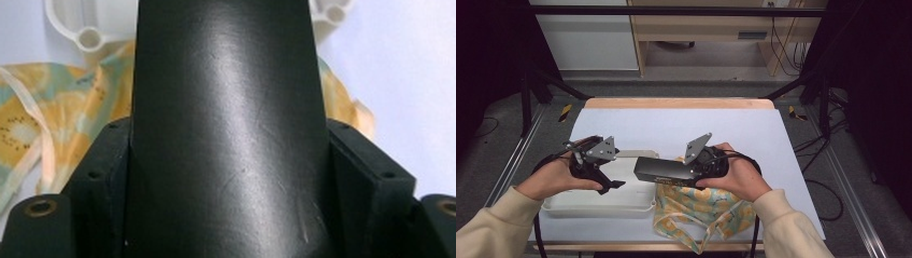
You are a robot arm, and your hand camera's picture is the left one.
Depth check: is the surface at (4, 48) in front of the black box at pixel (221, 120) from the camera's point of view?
no
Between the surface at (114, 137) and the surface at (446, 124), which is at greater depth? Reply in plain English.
The surface at (446, 124).
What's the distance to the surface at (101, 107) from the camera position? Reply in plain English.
0.179 metres from the camera.
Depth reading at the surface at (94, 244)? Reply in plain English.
About 0.073 metres from the camera.
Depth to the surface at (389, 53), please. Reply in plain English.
0.295 metres from the camera.
